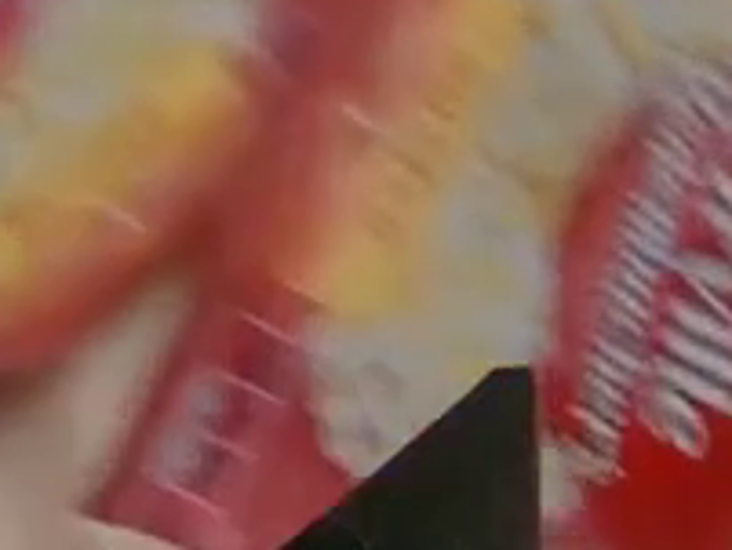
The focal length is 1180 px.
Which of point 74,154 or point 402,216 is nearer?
point 402,216

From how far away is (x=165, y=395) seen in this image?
20.3 centimetres

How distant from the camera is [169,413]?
7.96 inches

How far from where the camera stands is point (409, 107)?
0.647ft

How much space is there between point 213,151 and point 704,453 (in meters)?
0.099

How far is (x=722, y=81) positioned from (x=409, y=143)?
5.3cm

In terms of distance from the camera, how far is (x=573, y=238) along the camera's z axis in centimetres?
18.8

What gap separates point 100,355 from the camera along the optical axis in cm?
22.8

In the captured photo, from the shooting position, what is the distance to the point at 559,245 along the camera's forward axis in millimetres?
189

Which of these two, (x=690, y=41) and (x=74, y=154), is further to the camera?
(x=74, y=154)

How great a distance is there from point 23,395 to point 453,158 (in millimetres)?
93

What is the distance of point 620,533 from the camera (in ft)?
0.605

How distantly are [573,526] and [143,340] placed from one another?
0.087 meters

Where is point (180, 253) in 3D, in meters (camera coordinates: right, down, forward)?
(-0.031, -0.004, 0.217)

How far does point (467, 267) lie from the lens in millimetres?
193

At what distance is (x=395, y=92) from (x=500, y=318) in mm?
42

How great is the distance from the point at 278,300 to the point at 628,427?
61 millimetres

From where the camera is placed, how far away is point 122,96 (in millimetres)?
219

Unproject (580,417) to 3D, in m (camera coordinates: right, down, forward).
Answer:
(0.034, 0.022, 0.186)

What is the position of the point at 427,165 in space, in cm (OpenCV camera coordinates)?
(1.1, -1.8, 19.5)
